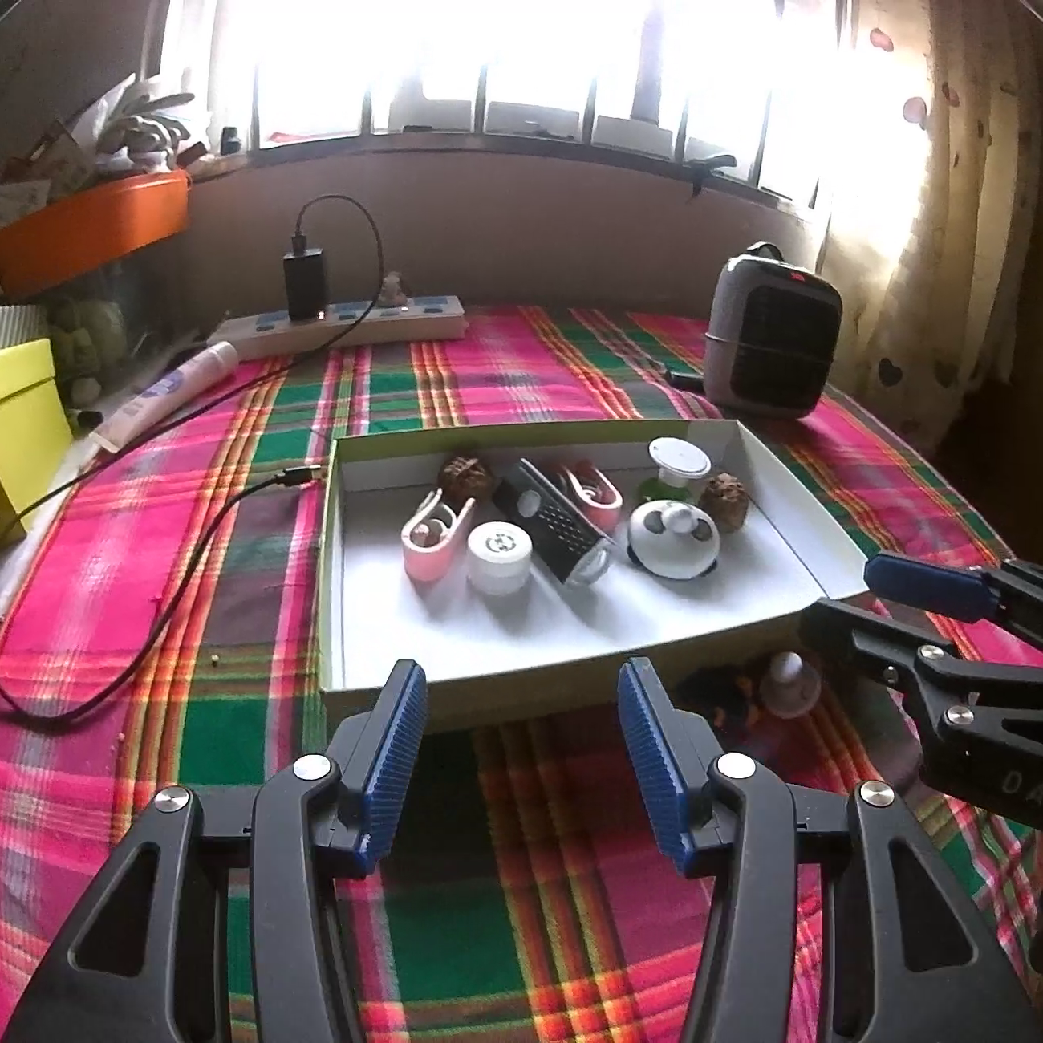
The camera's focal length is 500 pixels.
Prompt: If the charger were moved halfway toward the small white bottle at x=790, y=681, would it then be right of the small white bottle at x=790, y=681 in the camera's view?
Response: No

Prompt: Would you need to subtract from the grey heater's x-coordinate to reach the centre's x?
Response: Yes

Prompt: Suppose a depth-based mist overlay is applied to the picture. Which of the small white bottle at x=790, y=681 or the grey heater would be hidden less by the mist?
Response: The small white bottle

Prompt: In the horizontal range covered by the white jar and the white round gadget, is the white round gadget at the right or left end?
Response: Right

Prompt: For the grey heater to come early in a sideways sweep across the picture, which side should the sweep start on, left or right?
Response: Right

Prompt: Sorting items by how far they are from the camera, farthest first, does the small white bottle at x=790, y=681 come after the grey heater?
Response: Yes

